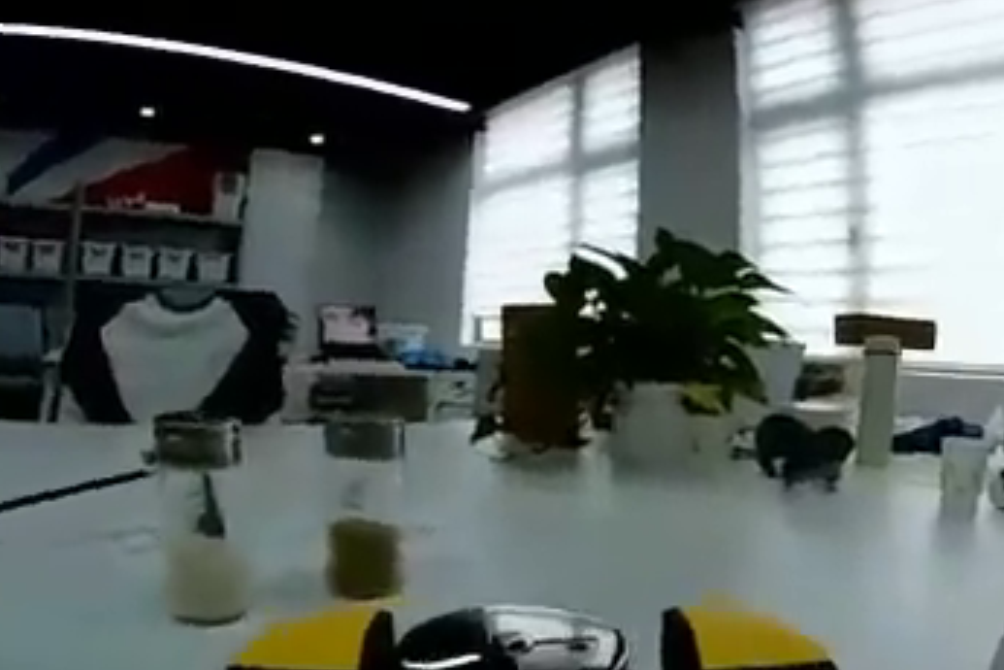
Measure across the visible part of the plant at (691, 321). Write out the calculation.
Actual span ≈ 30.0 cm
Edge pixels: (575, 349), (759, 305)
Apparent span = √((759 - 575)² + (349 - 305)²) = 189 px
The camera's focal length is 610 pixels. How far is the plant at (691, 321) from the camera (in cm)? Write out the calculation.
Depth = focal length × actual span / apparent span = 610 × 30.0 / 189 = 96.8 cm
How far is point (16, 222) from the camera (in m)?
3.54
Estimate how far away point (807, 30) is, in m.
2.36
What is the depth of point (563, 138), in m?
3.71
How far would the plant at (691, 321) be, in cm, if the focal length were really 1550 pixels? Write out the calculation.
Depth = focal length × actual span / apparent span = 1550 × 30.0 / 189 = 246.0 cm
